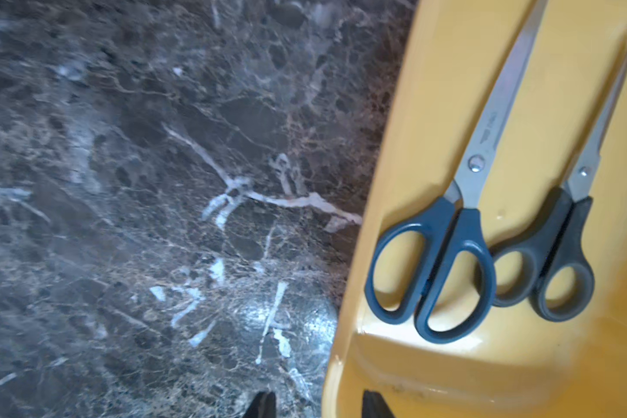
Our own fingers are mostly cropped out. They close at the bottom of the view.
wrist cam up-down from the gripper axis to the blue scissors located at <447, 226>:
up: 1 inch
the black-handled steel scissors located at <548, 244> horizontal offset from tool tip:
right: 5 inches
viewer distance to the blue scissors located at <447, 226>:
6 inches
